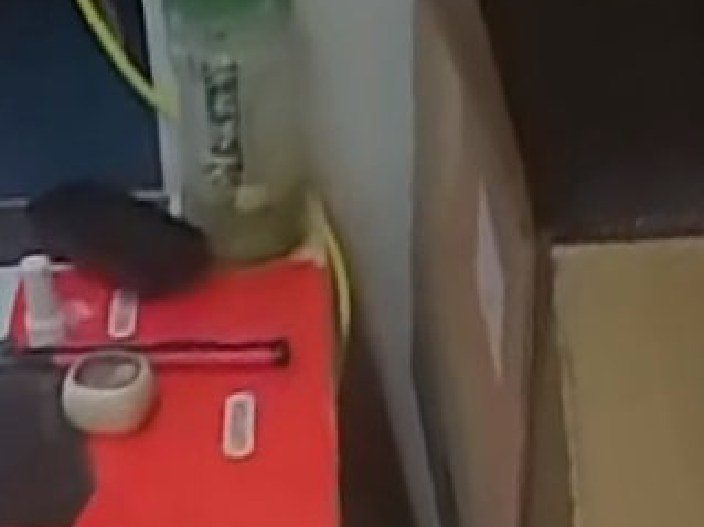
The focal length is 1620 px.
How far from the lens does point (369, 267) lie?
3.160ft

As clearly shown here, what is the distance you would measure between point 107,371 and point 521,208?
0.296 m

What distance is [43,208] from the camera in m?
0.874

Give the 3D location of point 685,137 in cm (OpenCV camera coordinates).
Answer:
(17.1, -6.4, 85.6)

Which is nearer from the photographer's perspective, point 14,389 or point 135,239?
point 14,389

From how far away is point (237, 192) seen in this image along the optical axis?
843 mm

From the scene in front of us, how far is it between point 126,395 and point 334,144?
24.0cm

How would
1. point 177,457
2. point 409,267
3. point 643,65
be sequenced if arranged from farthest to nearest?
point 409,267
point 643,65
point 177,457

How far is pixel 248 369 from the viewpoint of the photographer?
77.0 cm

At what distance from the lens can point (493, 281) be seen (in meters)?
0.612

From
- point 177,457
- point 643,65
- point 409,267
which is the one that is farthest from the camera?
point 409,267

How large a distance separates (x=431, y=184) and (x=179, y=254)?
0.135 metres

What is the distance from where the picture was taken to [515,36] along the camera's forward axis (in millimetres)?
710

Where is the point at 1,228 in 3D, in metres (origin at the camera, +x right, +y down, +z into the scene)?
(-0.193, -0.020, 0.882)

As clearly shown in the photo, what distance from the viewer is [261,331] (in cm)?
78.9

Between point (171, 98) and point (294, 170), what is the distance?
3.18 inches

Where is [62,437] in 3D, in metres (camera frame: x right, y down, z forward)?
(-0.132, 0.080, 0.734)

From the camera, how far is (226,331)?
2.601ft

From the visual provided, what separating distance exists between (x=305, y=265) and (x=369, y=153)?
128mm

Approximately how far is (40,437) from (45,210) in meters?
0.176

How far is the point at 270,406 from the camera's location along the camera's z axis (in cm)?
75.8

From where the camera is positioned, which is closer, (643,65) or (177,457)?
(177,457)
